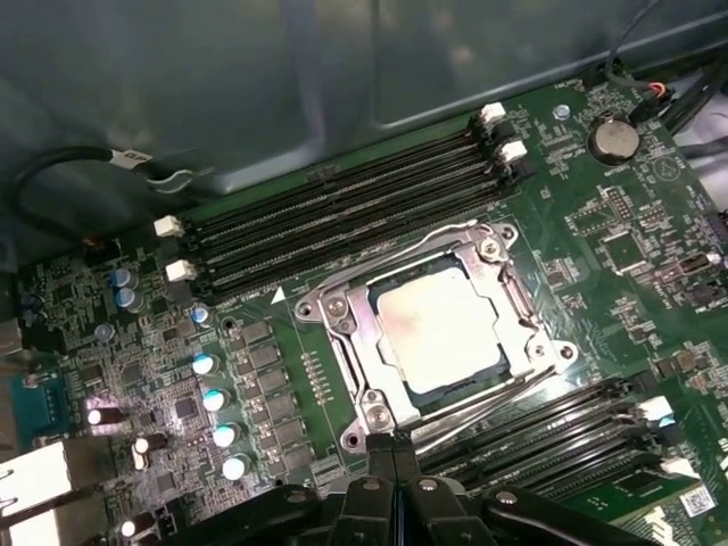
Q: Point (x=667, y=31) and the cpu at (x=438, y=330): which one is nearer to the camera?
A: cpu at (x=438, y=330)
Q: Camera-to-point (x=626, y=441) range? Measure in inches. No need to be exact. Number only.
A: 7
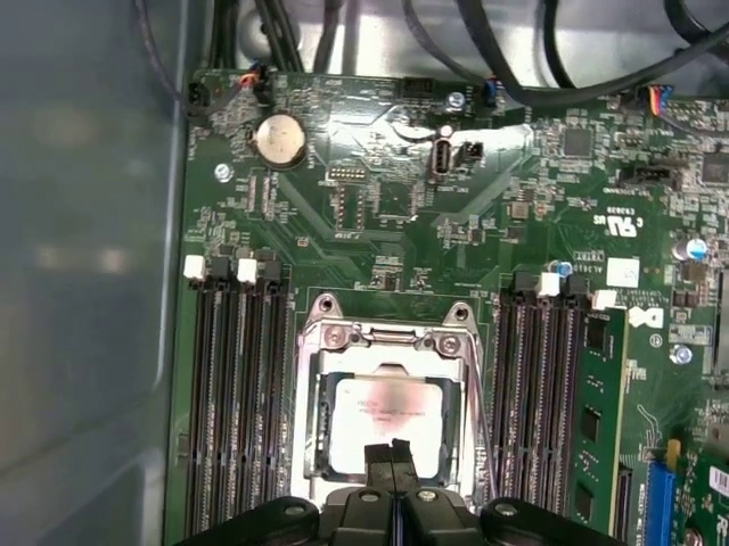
Q: Camera-to-point (x=245, y=272) range? Measure in inches. No need to be exact. Number only.
A: 7
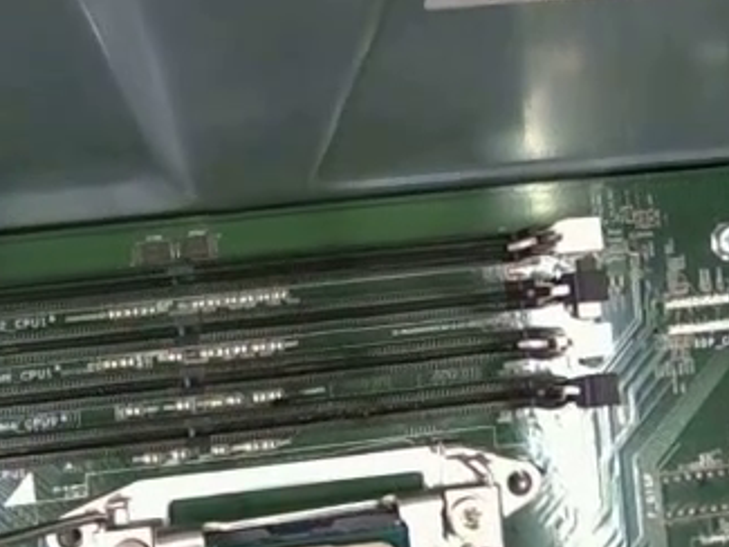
Q: Camera-to-point (x=591, y=525) range? Measure in inches. No need to be exact. Number only.
A: 7
